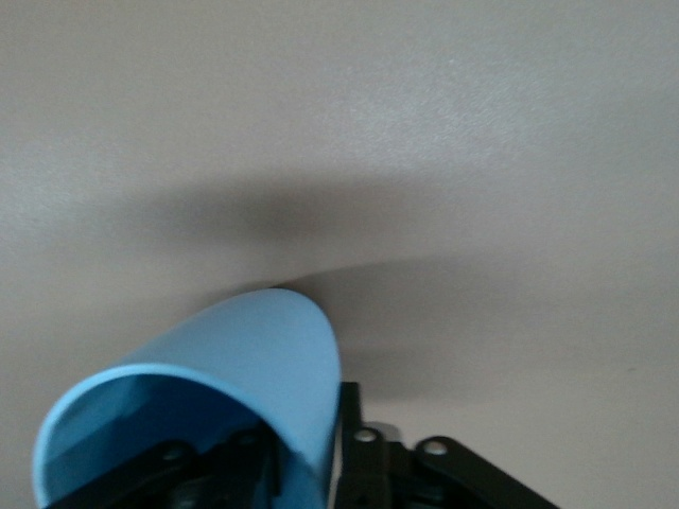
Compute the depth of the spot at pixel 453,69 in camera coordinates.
17.0 centimetres
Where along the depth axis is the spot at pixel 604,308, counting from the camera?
18.9 centimetres
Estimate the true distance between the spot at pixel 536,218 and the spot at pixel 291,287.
11.6 centimetres
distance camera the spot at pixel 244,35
17.1 centimetres
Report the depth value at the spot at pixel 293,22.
16.9 centimetres
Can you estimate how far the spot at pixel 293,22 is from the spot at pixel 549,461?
24.1 centimetres
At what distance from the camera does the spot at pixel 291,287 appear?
19.6 centimetres
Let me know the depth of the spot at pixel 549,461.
20.8 centimetres
